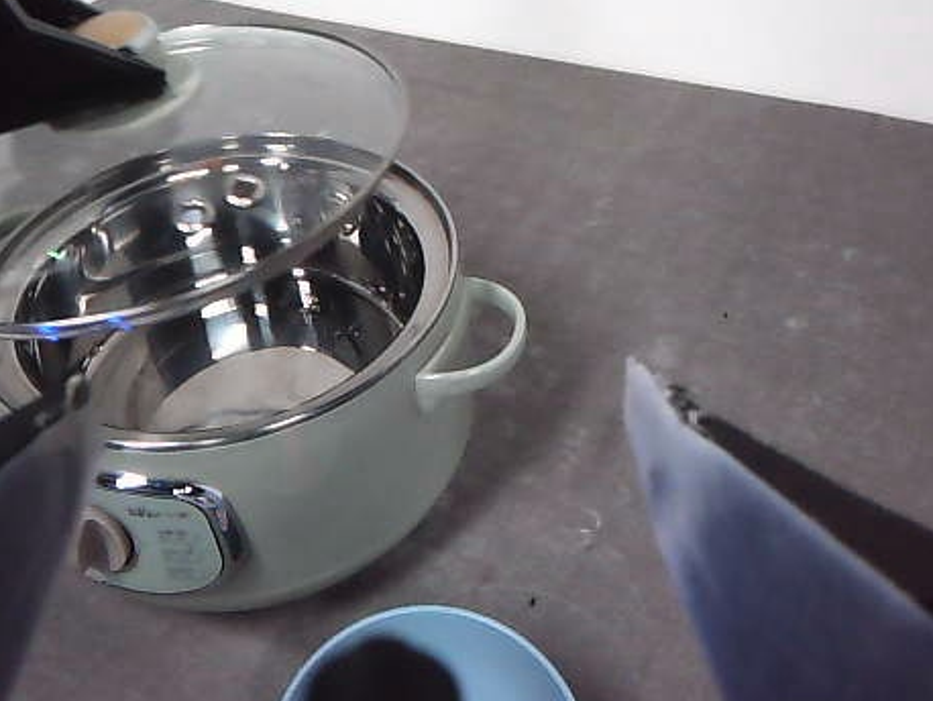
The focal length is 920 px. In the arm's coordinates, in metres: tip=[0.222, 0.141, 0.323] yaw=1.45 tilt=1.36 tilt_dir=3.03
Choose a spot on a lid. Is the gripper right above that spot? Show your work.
Lid: at (139, 176)
Where the gripper would land: below the image
Gap right in the image: about -0.128 m
Gap up in the image: about 0.321 m
Image right, in the arm's axes = (cos(yaw), sin(yaw)) = (cos(1.45), sin(1.45)) = (0.121, 0.993)
Image up, in the arm's axes = (-sin(yaw), cos(yaw)) = (-0.993, 0.121)
Move = gap right * image right + gap up * image up = -0.128 * (0.121, 0.993) + 0.321 * (-0.993, 0.121) = (-0.334, -0.088) m
Goal = tip + move = (0.222, 0.141) + (-0.334, -0.088) = (-0.112, 0.053) m
Length of the move = sqrt((-0.334)^2 + (-0.088)^2) = 0.345 m
Lined up (within 0.02 m)? 0.345 >= 0.02, so no
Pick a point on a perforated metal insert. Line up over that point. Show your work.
Perforated metal insert: at (241, 231)
Where the gripper would land: below the image
Gap right in the image: about -0.077 m
Gap up in the image: about 0.315 m
Image right, in the arm's axes = (cos(yaw), sin(yaw)) = (cos(1.45), sin(1.45)) = (0.121, 0.993)
Image up, in the arm's axes = (-sin(yaw), cos(yaw)) = (-0.993, 0.121)
Move = gap right * image right + gap up * image up = -0.077 * (0.121, 0.993) + 0.315 * (-0.993, 0.121) = (-0.322, -0.038) m
Goal = tip + move = (0.222, 0.141) + (-0.322, -0.038) = (-0.100, 0.103) m
Length of the move = sqrt((-0.322)^2 + (-0.038)^2) = 0.324 m
Lined up to begin with (within 0.02 m)? 0.324 >= 0.02, so no
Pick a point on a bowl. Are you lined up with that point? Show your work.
Bowl: at (516, 675)
Where the gripper would land: below the image
Gap right in the image: about 0.050 m
Gap up in the image: about 0.114 m
Image right, in the arm's axes = (cos(yaw), sin(yaw)) = (cos(1.45), sin(1.45)) = (0.121, 0.993)
Image up, in the arm's axes = (-sin(yaw), cos(yaw)) = (-0.993, 0.121)
Move = gap right * image right + gap up * image up = 0.050 * (0.121, 0.993) + 0.114 * (-0.993, 0.121) = (-0.107, 0.063) m
Goal = tip + move = (0.222, 0.141) + (-0.107, 0.063) = (0.115, 0.204) m
Length of the move = sqrt((-0.107)^2 + 0.063^2) = 0.124 m
Lined up (within 0.02 m)? 0.124 >= 0.02, so no
